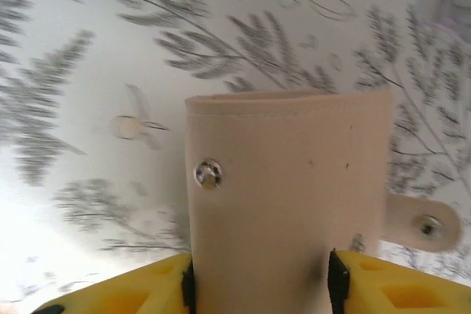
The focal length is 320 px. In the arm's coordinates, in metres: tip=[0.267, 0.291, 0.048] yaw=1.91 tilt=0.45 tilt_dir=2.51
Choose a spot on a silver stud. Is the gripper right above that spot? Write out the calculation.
Silver stud: at (208, 173)
Where the gripper would land: (266, 266)
Gap right in the image ~ -0.017 m
Gap up in the image ~ 0.031 m
Image right, in the arm's axes = (cos(yaw), sin(yaw)) = (cos(1.91), sin(1.91)) = (-0.333, 0.943)
Image up, in the arm's axes = (-sin(yaw), cos(yaw)) = (-0.943, -0.333)
Move = gap right * image right + gap up * image up = -0.017 * (-0.333, 0.943) + 0.031 * (-0.943, -0.333) = (-0.024, -0.026) m
Target = tip + move = (0.267, 0.291) + (-0.024, -0.026) = (0.243, 0.265) m
Length of the move = sqrt((-0.024)**2 + (-0.026)**2) = 0.035 m
Lined up (within 0.02 m)? 0.035 >= 0.02, so no
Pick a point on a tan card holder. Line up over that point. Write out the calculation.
Tan card holder: at (285, 194)
Where the gripper would land: (266, 266)
Gap right in the image ~ 0.000 m
Gap up in the image ~ 0.025 m
Image right, in the arm's axes = (cos(yaw), sin(yaw)) = (cos(1.91), sin(1.91)) = (-0.333, 0.943)
Image up, in the arm's axes = (-sin(yaw), cos(yaw)) = (-0.943, -0.333)
Move = gap right * image right + gap up * image up = 0.000 * (-0.333, 0.943) + 0.025 * (-0.943, -0.333) = (-0.024, -0.008) m
Target = tip + move = (0.267, 0.291) + (-0.024, -0.008) = (0.243, 0.283) m
Length of the move = sqrt((-0.024)**2 + (-0.008)**2) = 0.025 m
Lined up before moving (within 0.02 m)? 0.025 >= 0.02, so no
